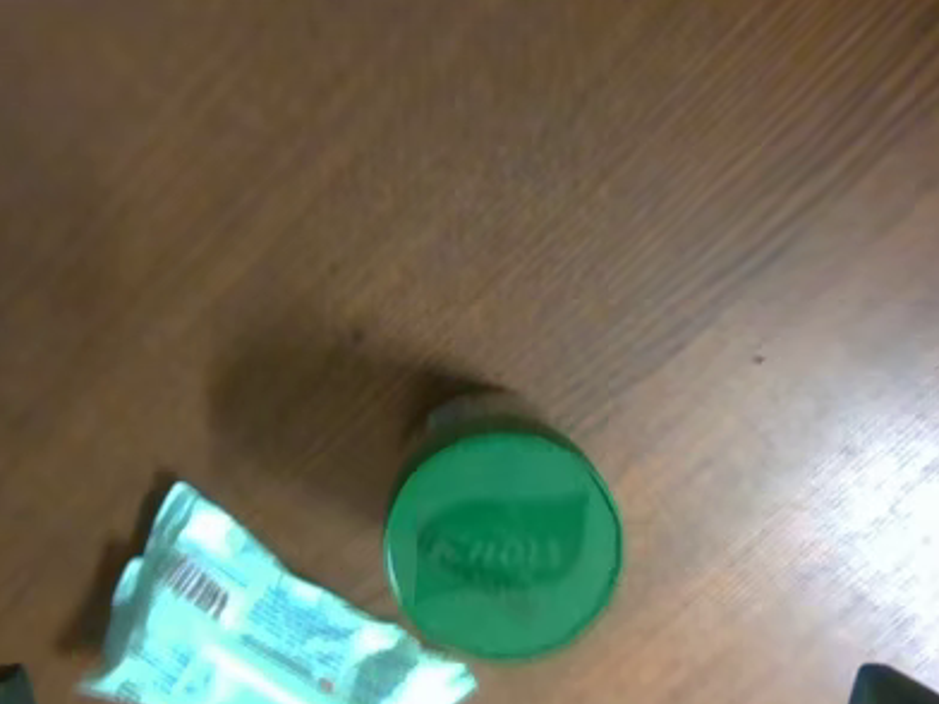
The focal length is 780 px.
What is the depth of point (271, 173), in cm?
27.0
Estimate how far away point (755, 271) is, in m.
0.28
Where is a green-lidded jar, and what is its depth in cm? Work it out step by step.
Location: (506, 542)
Opposite edges: (467, 652), (543, 425)
Apparent size = sqrt((543 - 467)^2 + (652 - 425)^2) = 239 px
Physical size ≈ 6.6 cm
Distance from the camera = focal length * physical size / apparent size = 780 * 6.6 / 239 = 21.5 cm
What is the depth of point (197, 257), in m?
0.28
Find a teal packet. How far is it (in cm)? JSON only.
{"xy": [245, 654], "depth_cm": 27.1}
